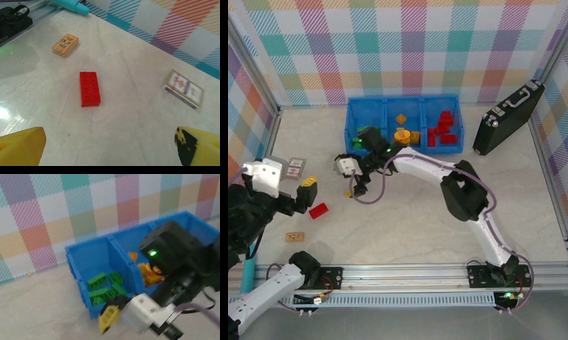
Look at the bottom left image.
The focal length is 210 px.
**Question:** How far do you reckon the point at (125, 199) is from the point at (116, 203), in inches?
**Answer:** 1.4 in.

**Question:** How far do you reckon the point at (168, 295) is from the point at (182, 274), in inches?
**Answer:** 1.6 in.

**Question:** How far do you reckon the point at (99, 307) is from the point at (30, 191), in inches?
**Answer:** 15.9 in.

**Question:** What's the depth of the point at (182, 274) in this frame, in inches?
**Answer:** 13.6 in.

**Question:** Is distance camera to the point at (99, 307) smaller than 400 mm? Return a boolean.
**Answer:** False

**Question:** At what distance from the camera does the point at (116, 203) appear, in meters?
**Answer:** 0.764 m.

